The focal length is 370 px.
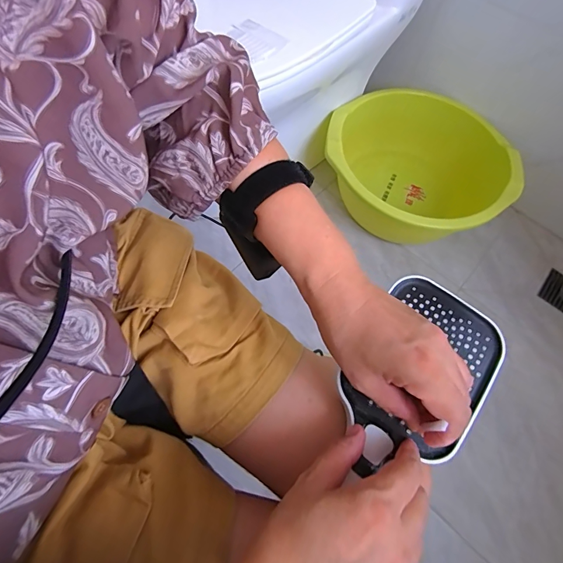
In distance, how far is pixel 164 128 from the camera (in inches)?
10.43

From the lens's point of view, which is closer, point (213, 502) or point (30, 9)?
point (30, 9)

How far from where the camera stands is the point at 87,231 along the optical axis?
9.48 inches

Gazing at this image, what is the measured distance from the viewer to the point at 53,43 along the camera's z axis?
0.18 m

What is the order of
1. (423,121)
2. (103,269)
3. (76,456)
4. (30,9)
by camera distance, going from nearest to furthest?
1. (30,9)
2. (76,456)
3. (103,269)
4. (423,121)

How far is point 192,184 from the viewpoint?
26.1 cm

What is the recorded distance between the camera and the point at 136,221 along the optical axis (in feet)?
1.22

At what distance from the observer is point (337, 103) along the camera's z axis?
79.7 centimetres

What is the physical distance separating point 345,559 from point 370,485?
34 millimetres

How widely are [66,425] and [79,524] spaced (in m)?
0.09

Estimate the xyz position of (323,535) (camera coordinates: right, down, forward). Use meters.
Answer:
(0.021, 0.125, 0.203)

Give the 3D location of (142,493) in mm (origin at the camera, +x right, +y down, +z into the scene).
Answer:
(-94, 140, 273)

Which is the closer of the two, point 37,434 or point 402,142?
point 37,434

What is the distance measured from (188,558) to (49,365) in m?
0.14

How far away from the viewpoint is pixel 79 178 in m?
0.24

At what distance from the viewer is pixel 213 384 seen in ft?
1.01

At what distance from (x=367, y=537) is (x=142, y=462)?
0.17 meters

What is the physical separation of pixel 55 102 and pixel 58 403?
0.551 ft

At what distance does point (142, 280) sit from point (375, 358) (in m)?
0.20

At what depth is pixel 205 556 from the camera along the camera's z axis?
250 mm

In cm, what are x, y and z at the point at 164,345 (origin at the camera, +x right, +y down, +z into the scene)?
(-9.3, 4.8, 30.6)

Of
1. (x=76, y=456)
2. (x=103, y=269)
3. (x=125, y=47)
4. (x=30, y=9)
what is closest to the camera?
(x=30, y=9)

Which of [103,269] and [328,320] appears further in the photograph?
[103,269]
